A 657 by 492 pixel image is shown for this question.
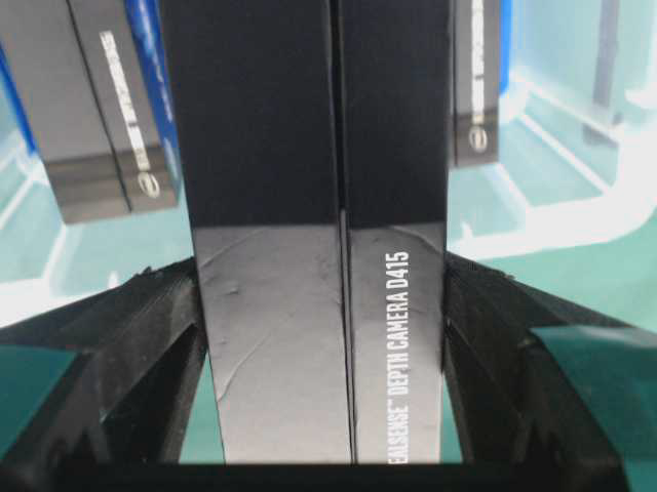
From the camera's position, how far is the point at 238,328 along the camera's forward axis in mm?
140

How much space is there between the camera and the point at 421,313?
0.459 ft

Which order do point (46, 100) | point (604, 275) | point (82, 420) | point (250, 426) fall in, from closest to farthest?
point (82, 420) → point (250, 426) → point (46, 100) → point (604, 275)

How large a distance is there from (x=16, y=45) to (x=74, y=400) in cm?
22.2

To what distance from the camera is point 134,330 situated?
109 millimetres

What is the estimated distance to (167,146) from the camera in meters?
0.30

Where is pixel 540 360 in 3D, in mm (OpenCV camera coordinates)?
(33, 18, 96)

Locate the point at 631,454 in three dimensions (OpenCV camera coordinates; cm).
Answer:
(4.0, 2.7, 8.2)

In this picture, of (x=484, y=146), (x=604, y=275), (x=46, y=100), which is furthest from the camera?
(x=604, y=275)

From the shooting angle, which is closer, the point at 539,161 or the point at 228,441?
the point at 228,441

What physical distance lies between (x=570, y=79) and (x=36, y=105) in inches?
9.76

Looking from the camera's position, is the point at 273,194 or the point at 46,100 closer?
the point at 273,194

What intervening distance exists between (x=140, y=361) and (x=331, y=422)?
5.5cm

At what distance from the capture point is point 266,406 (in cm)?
14.7

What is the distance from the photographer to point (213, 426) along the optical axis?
1.724ft

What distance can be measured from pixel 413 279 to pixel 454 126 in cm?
18.0

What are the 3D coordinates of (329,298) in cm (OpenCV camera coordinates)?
(0.2, 1.2, 13.8)

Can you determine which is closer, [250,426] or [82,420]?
[82,420]

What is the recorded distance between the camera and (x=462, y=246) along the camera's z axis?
27.6 centimetres

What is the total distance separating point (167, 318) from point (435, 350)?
0.191 ft

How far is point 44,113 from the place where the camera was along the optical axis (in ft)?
0.92

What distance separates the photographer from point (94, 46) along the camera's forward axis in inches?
10.62

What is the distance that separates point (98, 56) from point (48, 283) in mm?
98
